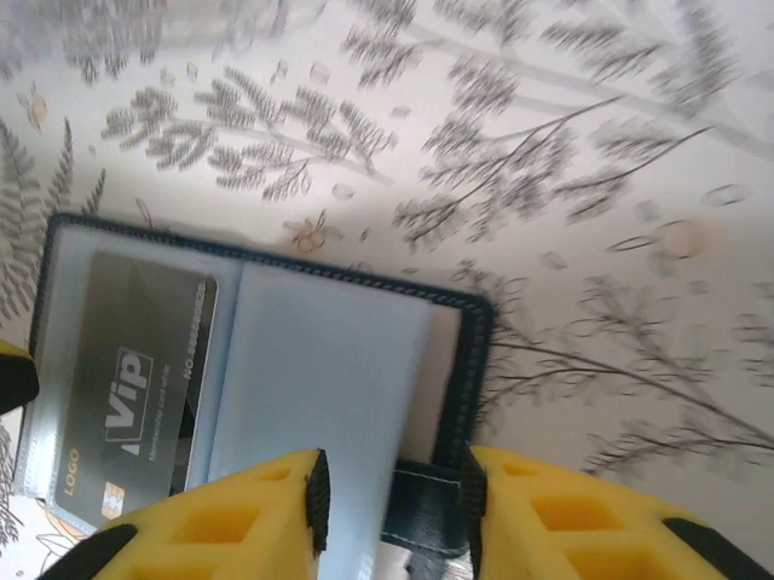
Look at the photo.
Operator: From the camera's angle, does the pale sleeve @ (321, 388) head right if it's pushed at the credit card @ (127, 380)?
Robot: No.
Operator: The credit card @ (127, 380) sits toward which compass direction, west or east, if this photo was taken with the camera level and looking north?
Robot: West.
